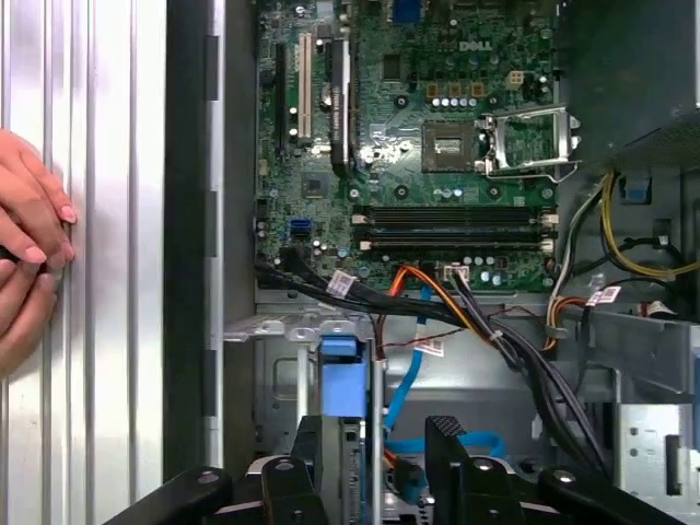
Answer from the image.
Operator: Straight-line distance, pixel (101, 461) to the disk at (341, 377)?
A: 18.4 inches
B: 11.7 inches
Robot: B
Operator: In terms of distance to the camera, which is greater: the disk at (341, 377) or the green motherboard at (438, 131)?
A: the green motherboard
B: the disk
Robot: A
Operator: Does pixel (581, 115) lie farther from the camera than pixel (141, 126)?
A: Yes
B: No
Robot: B
